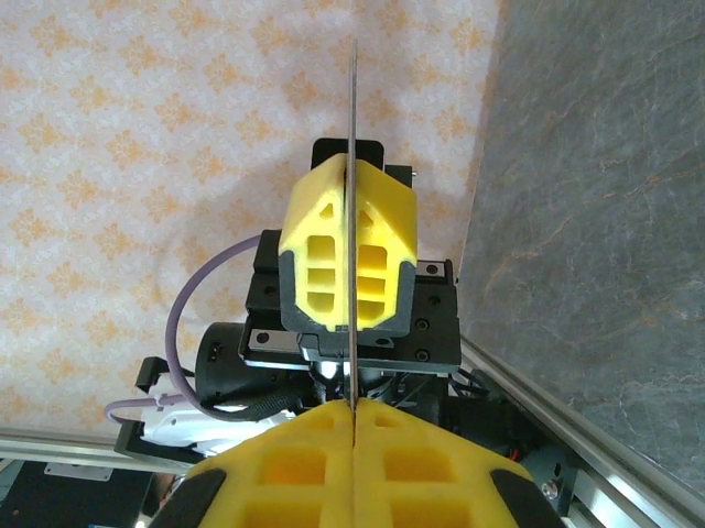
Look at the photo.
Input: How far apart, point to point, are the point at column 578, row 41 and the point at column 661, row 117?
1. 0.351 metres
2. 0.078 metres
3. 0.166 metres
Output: 3
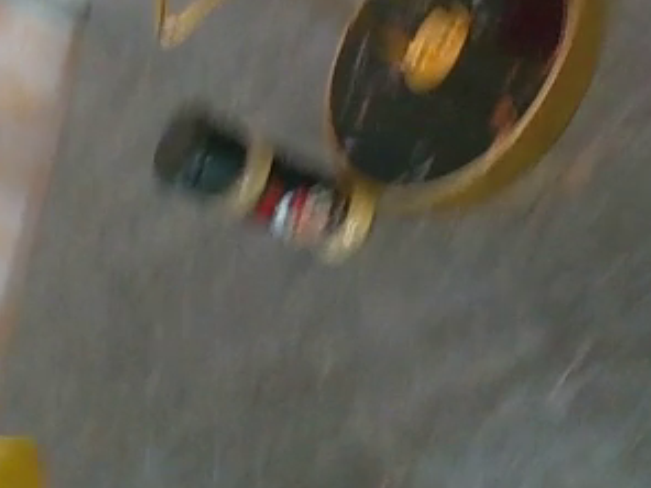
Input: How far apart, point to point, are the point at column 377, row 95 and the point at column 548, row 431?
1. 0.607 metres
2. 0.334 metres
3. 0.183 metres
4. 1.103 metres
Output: 3
